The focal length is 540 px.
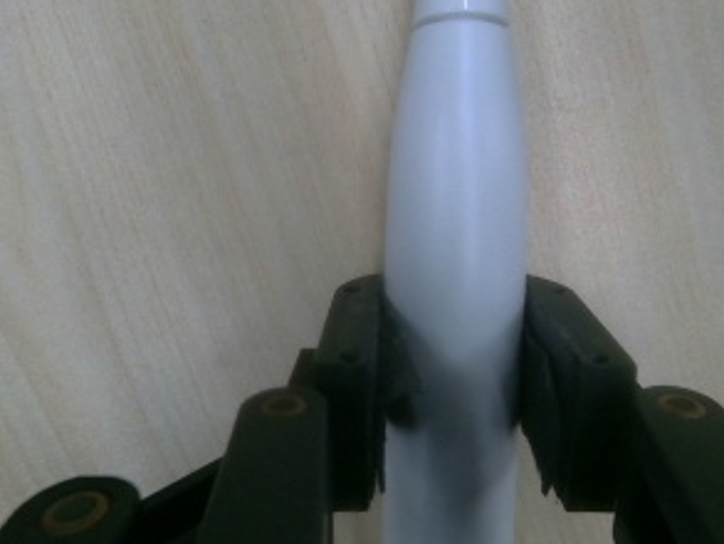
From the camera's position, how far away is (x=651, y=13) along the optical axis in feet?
0.348

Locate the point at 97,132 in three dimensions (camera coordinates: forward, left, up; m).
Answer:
(0.115, 0.054, 0.029)

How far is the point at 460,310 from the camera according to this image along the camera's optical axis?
8.5 centimetres

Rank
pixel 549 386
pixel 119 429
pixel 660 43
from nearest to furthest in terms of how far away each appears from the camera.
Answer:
1. pixel 549 386
2. pixel 660 43
3. pixel 119 429

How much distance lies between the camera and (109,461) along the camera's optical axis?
129 millimetres

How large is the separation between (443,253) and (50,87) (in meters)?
0.088

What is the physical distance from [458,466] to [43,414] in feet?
0.319

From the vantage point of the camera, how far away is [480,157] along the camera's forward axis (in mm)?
82

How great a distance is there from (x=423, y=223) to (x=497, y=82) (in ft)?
0.081

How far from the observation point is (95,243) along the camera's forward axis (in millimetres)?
119

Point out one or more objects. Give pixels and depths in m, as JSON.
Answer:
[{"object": "white handle", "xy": [458, 255], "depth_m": 0.084}]

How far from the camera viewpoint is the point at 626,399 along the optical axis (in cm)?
6.9

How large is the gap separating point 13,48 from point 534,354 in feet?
0.382

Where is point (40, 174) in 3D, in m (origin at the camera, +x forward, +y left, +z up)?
(0.117, 0.067, 0.020)

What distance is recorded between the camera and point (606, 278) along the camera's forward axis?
0.385 feet

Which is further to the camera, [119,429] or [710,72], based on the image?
[119,429]

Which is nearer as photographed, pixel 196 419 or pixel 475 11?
pixel 475 11

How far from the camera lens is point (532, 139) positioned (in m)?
0.114
